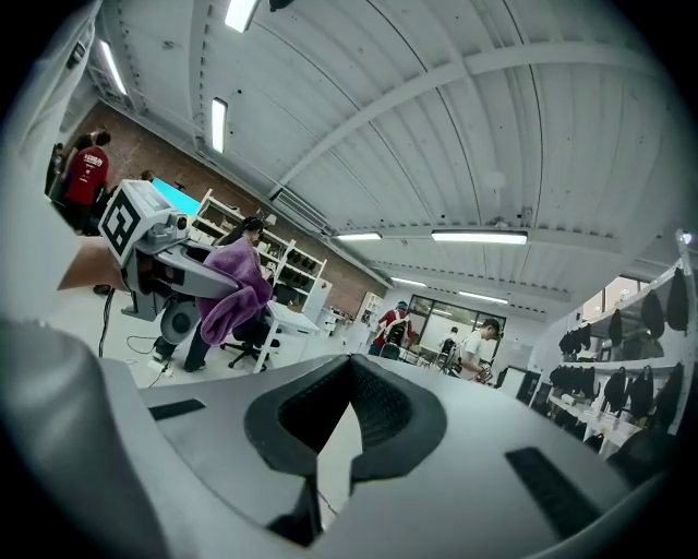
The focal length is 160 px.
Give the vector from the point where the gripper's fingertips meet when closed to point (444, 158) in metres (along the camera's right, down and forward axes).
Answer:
(0.997, -1.258, 1.296)

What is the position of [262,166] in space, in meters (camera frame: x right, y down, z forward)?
(-1.746, -2.124, 2.735)

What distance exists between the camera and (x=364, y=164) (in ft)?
6.45

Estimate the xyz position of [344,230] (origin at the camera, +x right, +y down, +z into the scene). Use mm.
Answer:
(-161, -1115, 4260)

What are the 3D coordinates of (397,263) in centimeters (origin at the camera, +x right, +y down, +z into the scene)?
(147.1, -30.6, 504.7)

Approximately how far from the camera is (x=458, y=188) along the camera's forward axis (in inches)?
64.91

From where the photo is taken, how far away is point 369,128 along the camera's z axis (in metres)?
1.43

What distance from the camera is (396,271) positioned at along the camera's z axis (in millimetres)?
5035

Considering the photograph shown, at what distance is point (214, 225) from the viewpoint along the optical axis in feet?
8.72

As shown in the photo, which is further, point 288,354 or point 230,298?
point 288,354

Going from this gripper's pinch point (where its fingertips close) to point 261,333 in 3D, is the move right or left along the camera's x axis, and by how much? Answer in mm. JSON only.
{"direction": "left", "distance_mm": 1058}

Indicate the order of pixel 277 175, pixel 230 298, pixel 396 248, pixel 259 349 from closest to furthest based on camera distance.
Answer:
pixel 230 298
pixel 259 349
pixel 277 175
pixel 396 248

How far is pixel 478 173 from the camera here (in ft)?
4.35

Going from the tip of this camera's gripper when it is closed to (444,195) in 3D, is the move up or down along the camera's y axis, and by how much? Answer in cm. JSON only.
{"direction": "up", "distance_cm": 105.6}

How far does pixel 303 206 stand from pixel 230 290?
3.84 meters

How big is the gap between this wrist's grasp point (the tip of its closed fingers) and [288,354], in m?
3.05

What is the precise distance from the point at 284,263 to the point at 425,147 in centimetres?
340.4

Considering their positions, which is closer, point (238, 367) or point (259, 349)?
point (238, 367)

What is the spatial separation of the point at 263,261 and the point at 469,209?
13.387ft

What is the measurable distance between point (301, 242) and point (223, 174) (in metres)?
2.70

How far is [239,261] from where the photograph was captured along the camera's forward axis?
0.18 metres

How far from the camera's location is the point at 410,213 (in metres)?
2.53

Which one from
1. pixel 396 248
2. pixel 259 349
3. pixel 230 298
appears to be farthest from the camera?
pixel 396 248

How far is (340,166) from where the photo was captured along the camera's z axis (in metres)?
2.16

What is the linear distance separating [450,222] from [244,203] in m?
4.40

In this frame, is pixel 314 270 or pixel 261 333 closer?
pixel 261 333

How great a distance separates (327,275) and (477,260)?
4.00 metres
